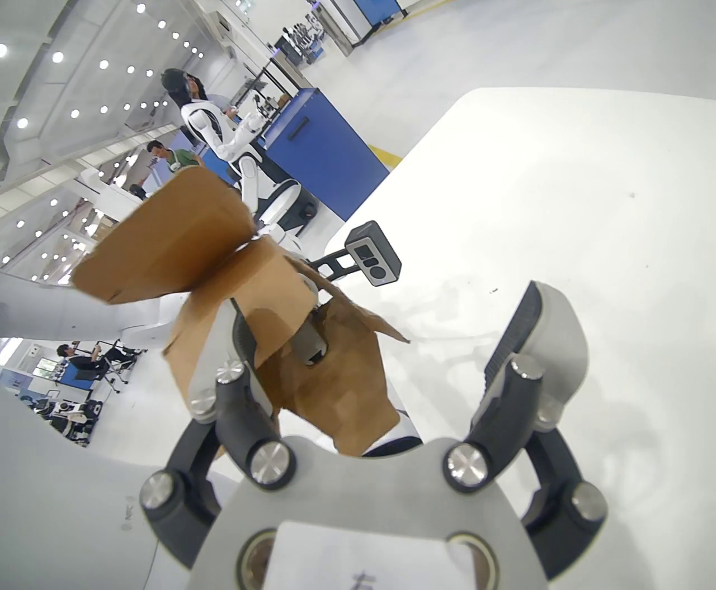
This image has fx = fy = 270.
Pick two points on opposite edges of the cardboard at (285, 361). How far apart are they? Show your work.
True size ≈ 17.1 cm
Opposite edges: (123, 221), (375, 439)
Size in the image = √((375 - 123)² + (439 - 221)²) = 333 px
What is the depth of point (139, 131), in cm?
527.3
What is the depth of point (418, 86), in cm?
269.8
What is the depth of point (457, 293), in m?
0.425
